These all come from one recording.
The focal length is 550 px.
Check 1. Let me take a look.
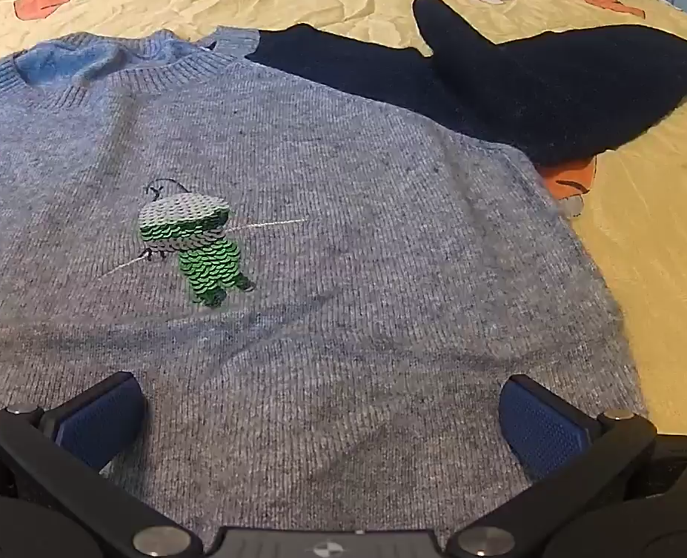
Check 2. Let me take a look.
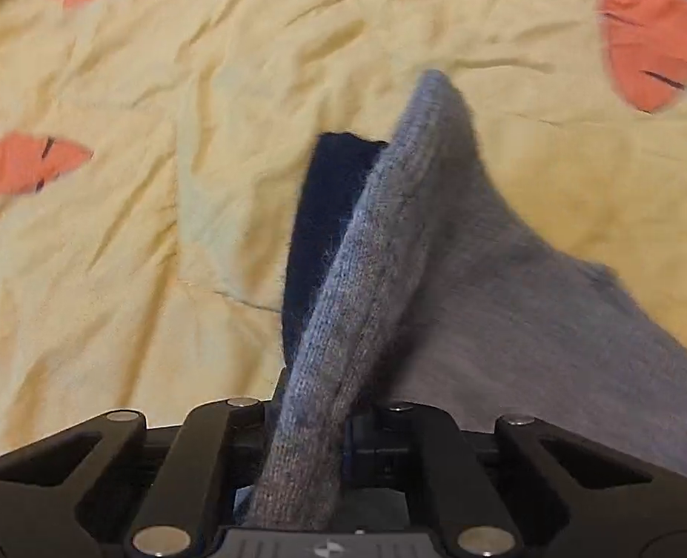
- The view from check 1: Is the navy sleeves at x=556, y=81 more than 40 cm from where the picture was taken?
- No
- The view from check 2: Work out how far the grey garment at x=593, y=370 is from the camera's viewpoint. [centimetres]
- 16.9 cm
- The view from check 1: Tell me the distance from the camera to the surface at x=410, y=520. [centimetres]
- 11.6 cm
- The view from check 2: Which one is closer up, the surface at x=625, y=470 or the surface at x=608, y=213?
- The surface at x=625, y=470
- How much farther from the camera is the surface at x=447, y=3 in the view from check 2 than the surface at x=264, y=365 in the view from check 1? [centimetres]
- 16.4 cm
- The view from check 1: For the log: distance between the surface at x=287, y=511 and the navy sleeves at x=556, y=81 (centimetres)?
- 25.6 cm
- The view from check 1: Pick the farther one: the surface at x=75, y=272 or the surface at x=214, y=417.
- The surface at x=75, y=272
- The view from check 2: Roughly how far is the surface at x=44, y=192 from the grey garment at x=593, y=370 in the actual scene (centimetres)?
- 25.8 cm
